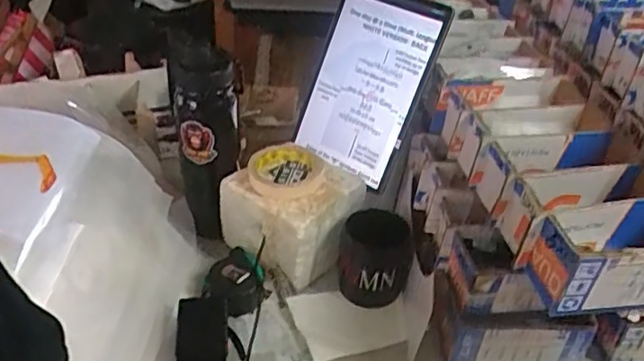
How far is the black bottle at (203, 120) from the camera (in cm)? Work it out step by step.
Opposite edges: (195, 36), (216, 239)
True size ≈ 26.0 cm
Apparent size = √((216 − 195)² + (239 − 36)²) = 204 px
Focal length ≈ 610 px
Depth = focal length × true size ÷ apparent size = 610 × 26.0 ÷ 204 = 77.7 cm
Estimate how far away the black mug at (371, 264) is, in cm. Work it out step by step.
Opposite edges: (375, 208), (375, 308)
True size ≈ 12.4 cm
Apparent size = 308 − 208 = 100 px
Depth = focal length × true size ÷ apparent size = 610 × 12.4 ÷ 100 = 75.6 cm
